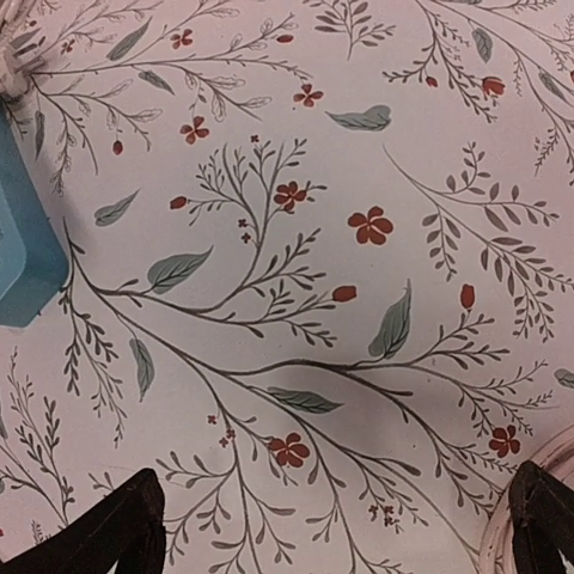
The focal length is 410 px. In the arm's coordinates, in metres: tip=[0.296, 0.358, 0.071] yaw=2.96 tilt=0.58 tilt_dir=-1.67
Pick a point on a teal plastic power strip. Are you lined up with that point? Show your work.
Teal plastic power strip: at (7, 254)
Where the gripper would land: (343, 440)
Error right in the image: about -0.143 m
Error up in the image: about 0.075 m
Image right, in the arm's axes = (cos(yaw), sin(yaw)) = (cos(2.96), sin(2.96)) = (-0.984, 0.181)
Image up, in the arm's axes = (-sin(yaw), cos(yaw)) = (-0.181, -0.984)
Move = error right * image right + error up * image up = -0.143 * (-0.984, 0.181) + 0.075 * (-0.181, -0.984) = (0.127, -0.100) m
Target = tip + move = (0.296, 0.358) + (0.127, -0.100) = (0.423, 0.258) m
Distance to move = sqrt(0.127^2 + (-0.100)^2) = 0.162 m
Lined up (within 0.02 m)? 0.162 >= 0.02, so no
